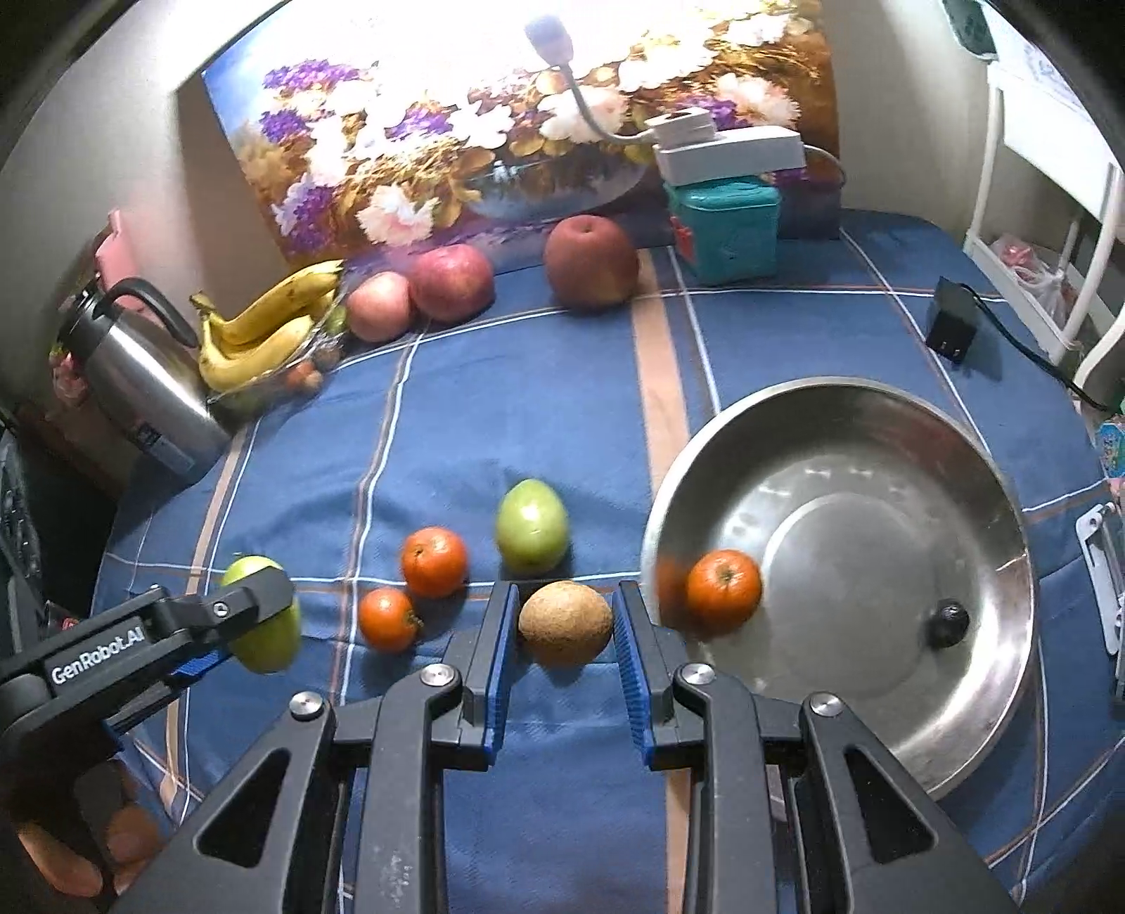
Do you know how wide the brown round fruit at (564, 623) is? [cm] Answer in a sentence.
The physical width of the brown round fruit at (564, 623) comes out to 2.4 centimetres.
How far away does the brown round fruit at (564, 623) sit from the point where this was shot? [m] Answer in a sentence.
The distance from the camera to the brown round fruit at (564, 623) is 0.104 metres.
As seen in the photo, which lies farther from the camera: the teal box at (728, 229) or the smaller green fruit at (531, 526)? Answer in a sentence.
In this photo, of the teal box at (728, 229) and the smaller green fruit at (531, 526), the more distant one is the teal box.
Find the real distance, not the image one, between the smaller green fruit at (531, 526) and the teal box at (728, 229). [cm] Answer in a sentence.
The distance of the smaller green fruit at (531, 526) from the teal box at (728, 229) is about 26.0 centimetres.
